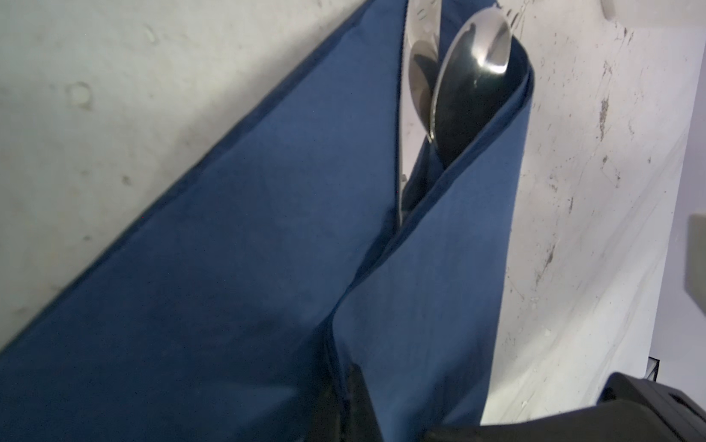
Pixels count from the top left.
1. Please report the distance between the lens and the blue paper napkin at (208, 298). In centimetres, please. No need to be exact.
About 7 centimeters.
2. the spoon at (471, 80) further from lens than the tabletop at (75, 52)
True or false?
true
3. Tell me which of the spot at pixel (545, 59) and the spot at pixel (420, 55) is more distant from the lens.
Probably the spot at pixel (545, 59).
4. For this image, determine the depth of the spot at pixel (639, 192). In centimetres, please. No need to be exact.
Its depth is about 30 centimeters.
